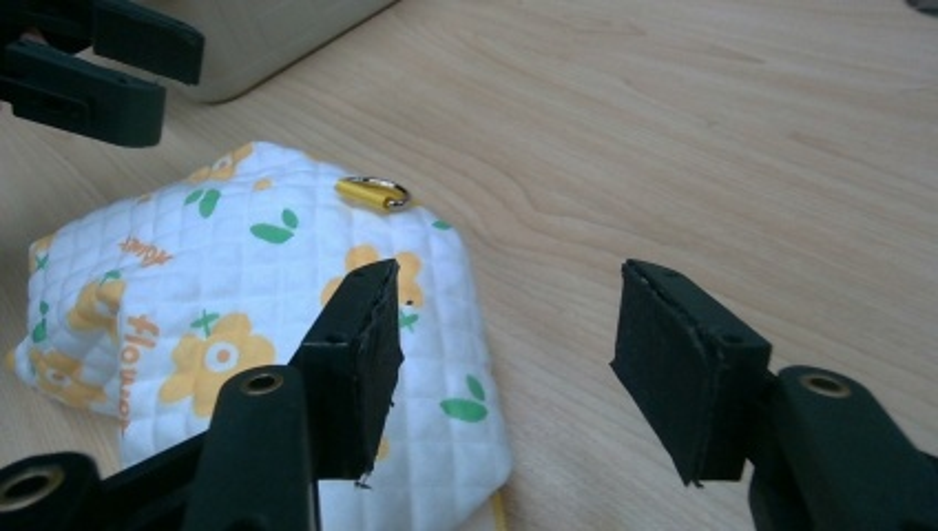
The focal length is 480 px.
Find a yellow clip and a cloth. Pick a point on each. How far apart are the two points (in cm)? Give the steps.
Yellow clip: at (381, 193), depth ≈ 15.5 cm
Cloth: at (184, 282), depth ≈ 14.1 cm
Offset in the image plane ≈ 6.2 cm
Depth offset = 15.5 - 14.1 = 1.4 cm
Total distance = √(offset in the image plane² + depth offset²) = √(6.2² + 1.4²) = 6.4 cm
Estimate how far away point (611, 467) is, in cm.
15.1
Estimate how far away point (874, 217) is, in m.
0.192
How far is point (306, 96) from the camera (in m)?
0.317
